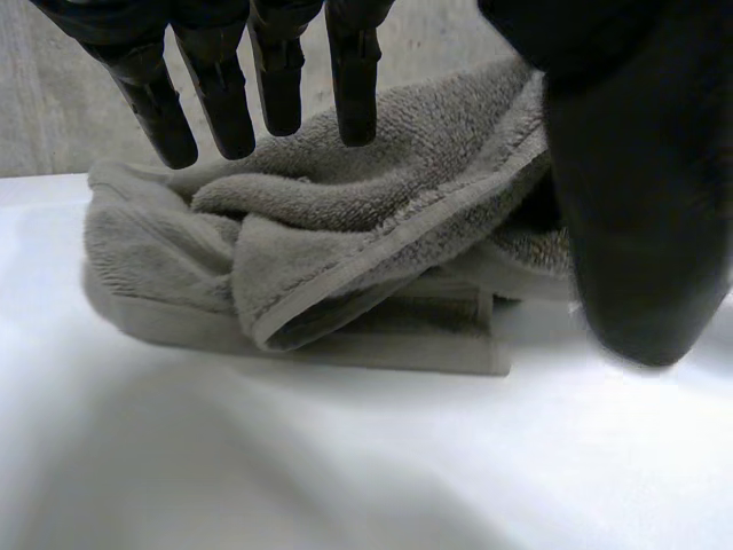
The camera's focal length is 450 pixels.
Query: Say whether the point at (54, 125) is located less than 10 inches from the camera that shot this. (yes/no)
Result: no
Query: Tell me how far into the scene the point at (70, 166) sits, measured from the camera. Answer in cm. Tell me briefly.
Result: Along the camera's viewing axis, the point at (70, 166) is 56.9 centimeters out.
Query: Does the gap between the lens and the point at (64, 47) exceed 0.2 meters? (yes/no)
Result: yes
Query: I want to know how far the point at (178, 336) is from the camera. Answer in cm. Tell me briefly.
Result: From the lens, the point at (178, 336) is about 24.3 centimeters away.
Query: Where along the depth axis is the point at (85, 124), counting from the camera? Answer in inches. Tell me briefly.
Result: The point at (85, 124) is at a depth of 22.2 inches.
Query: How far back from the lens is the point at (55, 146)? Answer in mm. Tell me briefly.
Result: The depth of the point at (55, 146) is 552 millimeters.
